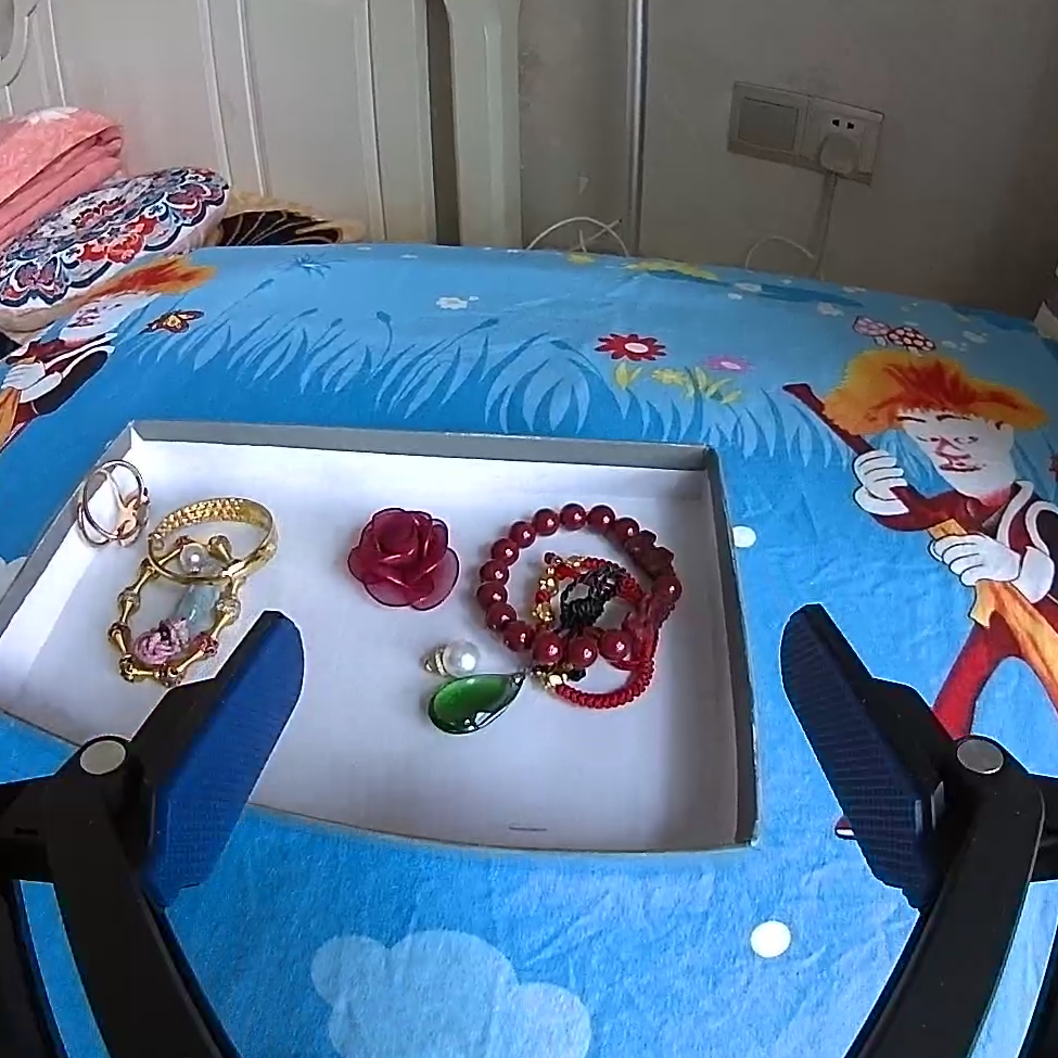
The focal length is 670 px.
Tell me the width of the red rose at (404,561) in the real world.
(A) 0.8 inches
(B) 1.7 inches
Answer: B
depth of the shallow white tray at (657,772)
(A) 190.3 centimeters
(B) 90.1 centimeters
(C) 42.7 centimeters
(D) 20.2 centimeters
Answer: D
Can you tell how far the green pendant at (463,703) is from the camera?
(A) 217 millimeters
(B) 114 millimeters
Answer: A
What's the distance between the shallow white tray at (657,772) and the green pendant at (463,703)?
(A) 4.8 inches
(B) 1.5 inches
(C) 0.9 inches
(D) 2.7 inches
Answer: D
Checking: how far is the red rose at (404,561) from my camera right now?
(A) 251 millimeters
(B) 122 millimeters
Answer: A
